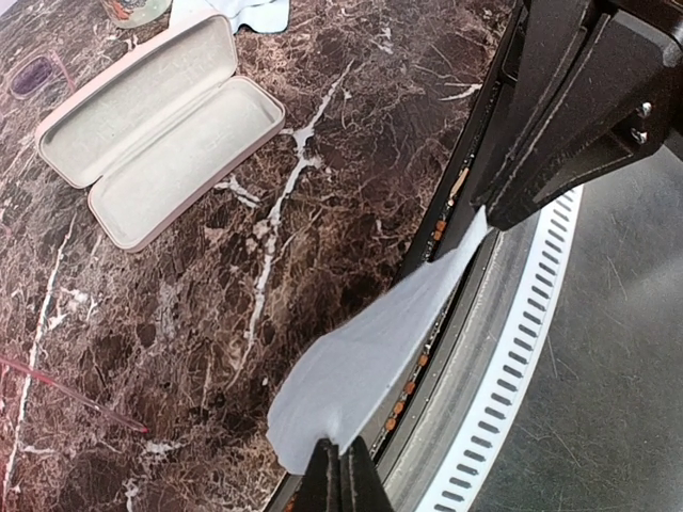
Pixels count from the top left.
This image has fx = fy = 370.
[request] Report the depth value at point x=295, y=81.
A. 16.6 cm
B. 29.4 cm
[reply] B. 29.4 cm
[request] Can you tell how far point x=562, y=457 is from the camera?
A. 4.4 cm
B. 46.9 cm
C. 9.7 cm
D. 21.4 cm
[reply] D. 21.4 cm
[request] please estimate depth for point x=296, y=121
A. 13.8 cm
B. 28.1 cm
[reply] B. 28.1 cm
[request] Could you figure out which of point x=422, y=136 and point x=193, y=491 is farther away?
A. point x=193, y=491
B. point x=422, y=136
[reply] B. point x=422, y=136
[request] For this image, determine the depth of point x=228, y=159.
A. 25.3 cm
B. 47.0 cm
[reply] A. 25.3 cm
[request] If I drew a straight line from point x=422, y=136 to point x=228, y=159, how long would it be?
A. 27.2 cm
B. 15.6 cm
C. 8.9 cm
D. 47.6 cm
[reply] B. 15.6 cm
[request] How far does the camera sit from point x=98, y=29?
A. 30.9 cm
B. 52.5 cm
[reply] A. 30.9 cm
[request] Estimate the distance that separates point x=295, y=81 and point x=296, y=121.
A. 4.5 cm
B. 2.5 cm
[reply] A. 4.5 cm
